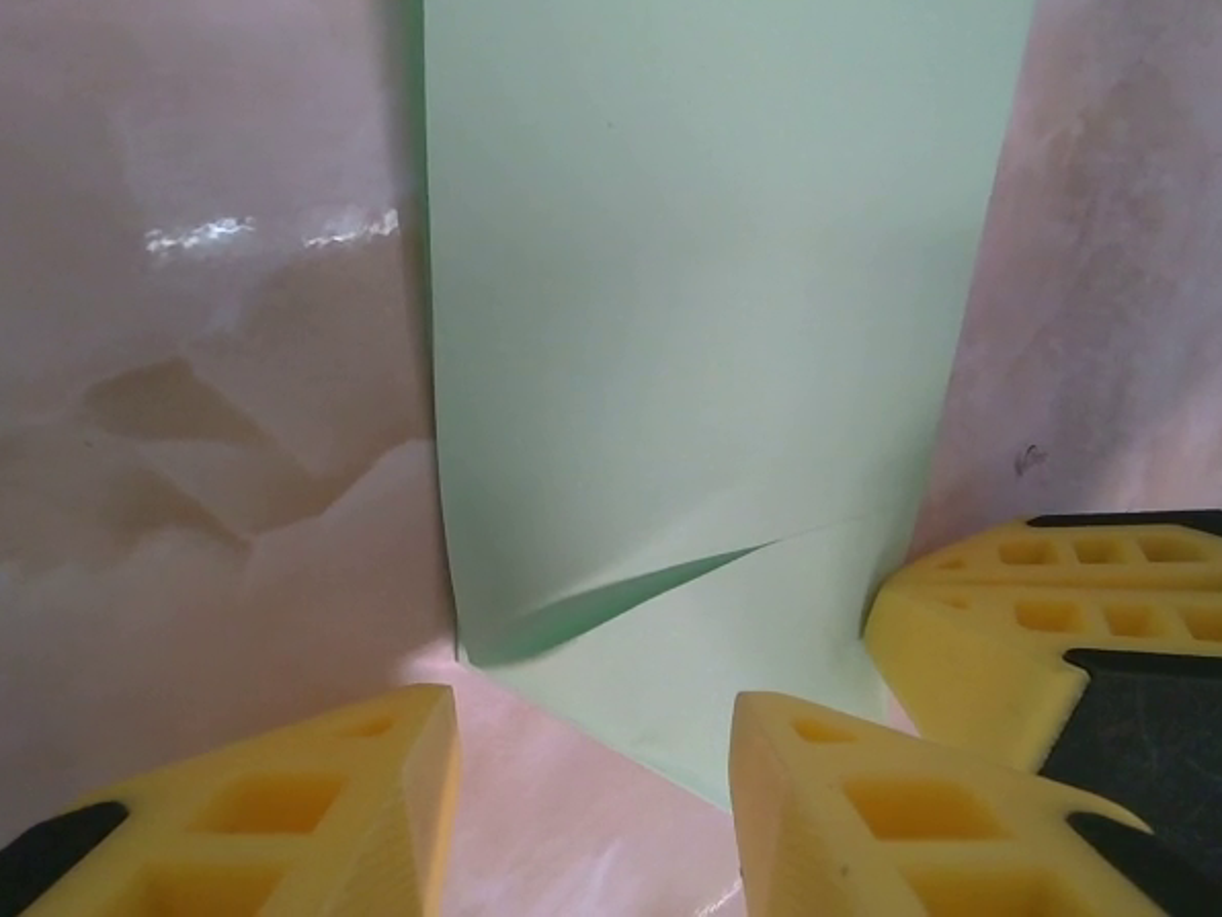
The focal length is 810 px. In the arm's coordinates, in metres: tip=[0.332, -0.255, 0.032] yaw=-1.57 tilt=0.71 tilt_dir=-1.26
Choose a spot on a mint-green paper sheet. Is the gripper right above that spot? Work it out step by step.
Mint-green paper sheet: pixel (714, 146)
Where the gripper would land: (509, 661)
Gap right in the image ≈ 0.033 m
Gap up in the image ≈ 0.067 m
Image right, in the arm's axes = (cos(yaw), sin(yaw)) = (cos(-1.57), sin(-1.57)) = (0.001, -1.000)
Image up, in the arm's axes = (-sin(yaw), cos(yaw)) = (1.000, 0.001)
Move = gap right × image right + gap up × image up = 0.033 × (0.001, -1.000) + 0.067 × (1.000, 0.001) = (0.067, -0.033) m
Goal = tip + move = (0.332, -0.255) + (0.067, -0.033) = (0.399, -0.288) m
Distance to move = √(0.067² + (-0.033)²) = 0.075 m
Lined up (within 0.02 m)? 0.075 ≥ 0.02, so no
